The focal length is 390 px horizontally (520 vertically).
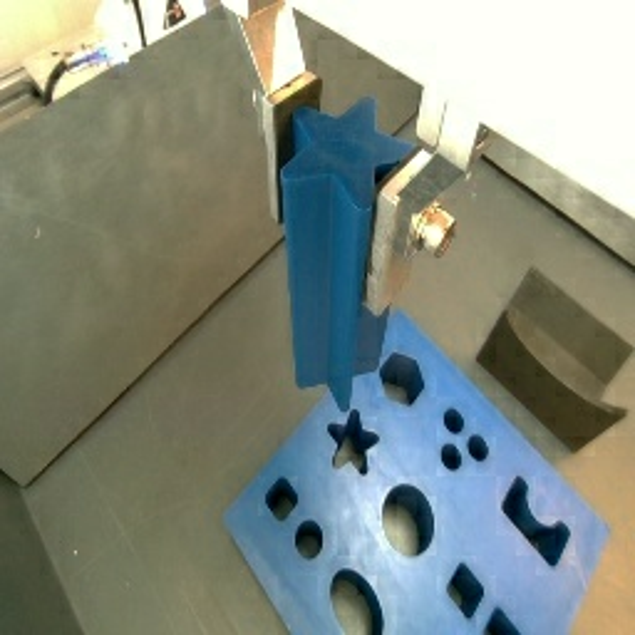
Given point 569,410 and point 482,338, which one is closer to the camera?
point 569,410

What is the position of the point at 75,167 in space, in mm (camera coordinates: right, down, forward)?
(-225, -110, 369)

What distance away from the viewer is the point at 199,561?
0.349 meters

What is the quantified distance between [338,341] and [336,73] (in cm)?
45.0

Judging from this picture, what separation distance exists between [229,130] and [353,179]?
0.376 metres

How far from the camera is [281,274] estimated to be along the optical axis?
0.488 meters

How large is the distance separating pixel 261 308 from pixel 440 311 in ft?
0.707

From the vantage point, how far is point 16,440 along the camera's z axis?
1.168 ft

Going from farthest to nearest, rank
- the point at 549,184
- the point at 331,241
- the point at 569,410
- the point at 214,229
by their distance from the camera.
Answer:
the point at 549,184
the point at 214,229
the point at 569,410
the point at 331,241

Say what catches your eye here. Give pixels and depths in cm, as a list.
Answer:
- block (410, 509): 36.1 cm

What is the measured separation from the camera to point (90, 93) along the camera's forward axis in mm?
369

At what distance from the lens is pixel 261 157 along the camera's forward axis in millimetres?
478

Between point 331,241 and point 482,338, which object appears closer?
point 331,241

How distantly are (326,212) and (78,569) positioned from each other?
0.361 meters

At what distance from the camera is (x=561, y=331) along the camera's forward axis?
0.443m

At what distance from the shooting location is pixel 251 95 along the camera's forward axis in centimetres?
46.2

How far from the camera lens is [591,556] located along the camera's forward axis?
0.313m

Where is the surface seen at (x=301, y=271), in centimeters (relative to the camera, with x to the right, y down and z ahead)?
(-0.3, -1.3, 13.8)
